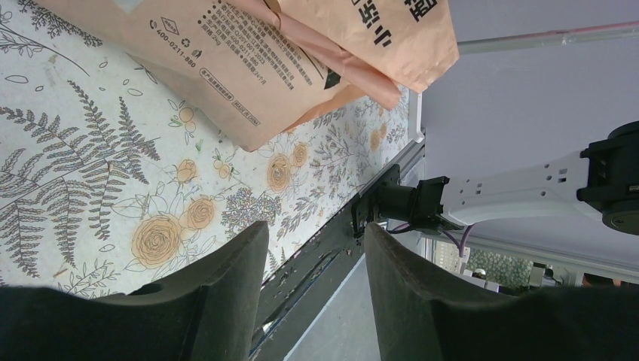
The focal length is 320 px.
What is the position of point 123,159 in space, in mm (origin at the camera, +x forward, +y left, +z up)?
(214, 132, 17)

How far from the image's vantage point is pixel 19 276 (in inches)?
6.93

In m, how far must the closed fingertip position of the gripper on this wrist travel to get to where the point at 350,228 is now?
0.377

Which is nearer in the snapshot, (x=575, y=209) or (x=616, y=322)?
(x=616, y=322)

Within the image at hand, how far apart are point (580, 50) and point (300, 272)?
66.4 cm

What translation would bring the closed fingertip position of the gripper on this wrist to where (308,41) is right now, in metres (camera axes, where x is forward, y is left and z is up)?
(0.062, 0.006, 0.112)

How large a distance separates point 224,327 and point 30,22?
7.66 inches

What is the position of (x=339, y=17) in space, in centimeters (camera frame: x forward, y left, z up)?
(21.1, -1.2, 10.9)

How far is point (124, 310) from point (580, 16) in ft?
2.657

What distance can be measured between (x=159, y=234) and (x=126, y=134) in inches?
3.06

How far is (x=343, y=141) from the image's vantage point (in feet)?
1.550

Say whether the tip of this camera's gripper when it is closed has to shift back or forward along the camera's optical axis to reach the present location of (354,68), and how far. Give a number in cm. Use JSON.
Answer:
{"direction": "forward", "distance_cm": 8.2}

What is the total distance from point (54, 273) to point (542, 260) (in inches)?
36.16

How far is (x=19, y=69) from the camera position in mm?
166

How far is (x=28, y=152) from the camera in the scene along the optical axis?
172 millimetres

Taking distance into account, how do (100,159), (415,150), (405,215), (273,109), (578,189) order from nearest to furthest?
(100,159) < (273,109) < (578,189) < (405,215) < (415,150)

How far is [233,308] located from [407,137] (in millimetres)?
680

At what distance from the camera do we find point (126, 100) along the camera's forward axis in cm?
21.1

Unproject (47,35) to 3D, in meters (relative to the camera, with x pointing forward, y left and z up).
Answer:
(0.173, 0.148, 0.080)

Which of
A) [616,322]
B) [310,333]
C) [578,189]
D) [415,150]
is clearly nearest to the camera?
[616,322]

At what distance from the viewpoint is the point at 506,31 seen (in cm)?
65.4

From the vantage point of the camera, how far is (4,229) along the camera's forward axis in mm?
168

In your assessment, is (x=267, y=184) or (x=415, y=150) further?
(x=415, y=150)

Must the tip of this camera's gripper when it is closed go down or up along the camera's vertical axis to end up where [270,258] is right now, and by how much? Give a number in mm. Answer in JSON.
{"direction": "down", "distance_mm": 65}

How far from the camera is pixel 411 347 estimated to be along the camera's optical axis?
7.0 centimetres

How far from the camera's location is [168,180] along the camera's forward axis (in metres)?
0.245

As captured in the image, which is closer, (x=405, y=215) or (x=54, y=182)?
(x=54, y=182)
